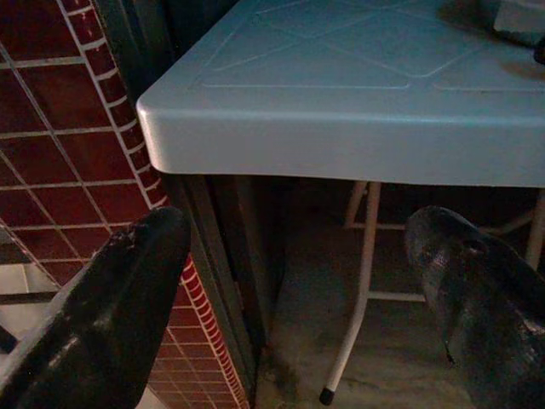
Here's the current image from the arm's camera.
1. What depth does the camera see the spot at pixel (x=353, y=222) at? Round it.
103cm
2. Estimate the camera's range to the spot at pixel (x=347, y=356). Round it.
74cm
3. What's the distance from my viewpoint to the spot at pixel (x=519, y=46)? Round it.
24cm
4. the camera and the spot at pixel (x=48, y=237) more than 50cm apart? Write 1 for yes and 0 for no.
0
